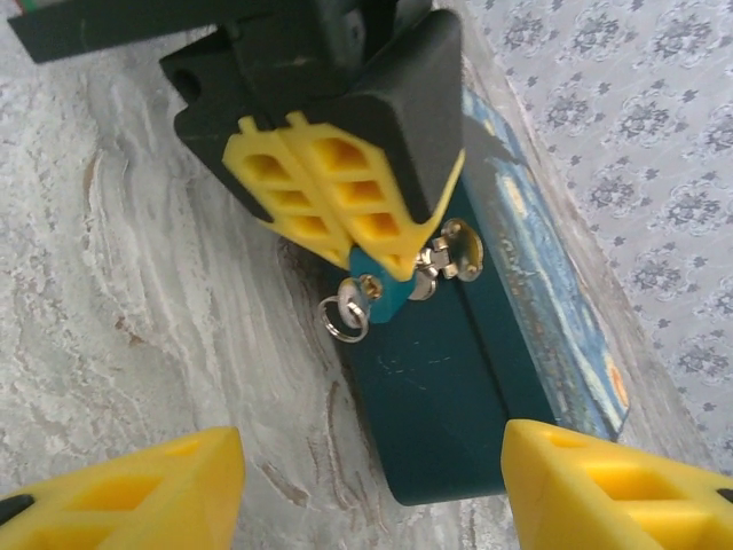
Q1. Estimate the real-world distance between pixel column 654, row 119 and the key at column 349, row 311. Answer in cm. No need to be exact. Say it as you would aloud.
A1. Fifty-four centimetres

Q2. For the log: distance between pixel column 323, row 108 and pixel column 217, row 307? Answer in cm. No need to be exact. Say it as you would aloud.
A2. Twelve centimetres

Q3. How far is pixel column 528, row 197 from where the picture was taken? Answer in cm. No need to be exact. Say it as you would aloud.
A3. Twenty-three centimetres

Q4. Is pixel column 654, row 119 more remote from the camera than the key at column 349, row 311? (yes/no)
A4. Yes

Q5. How far is pixel column 577, row 221 located from pixel column 189, row 197? Answer in cm. No need to be exact. Say it as you would aloud.
A5. Forty-seven centimetres

Q6. Looking at this photo, what's the depth of pixel column 189, row 197? Answer in cm. No need to be exact. Say it as you would aloud.
A6. Nineteen centimetres

Q7. Checking: how far is pixel column 577, row 221 from my camera right now? Answer in cm. No need to be exact. Say it as you would aloud.
A7. Fifty-three centimetres

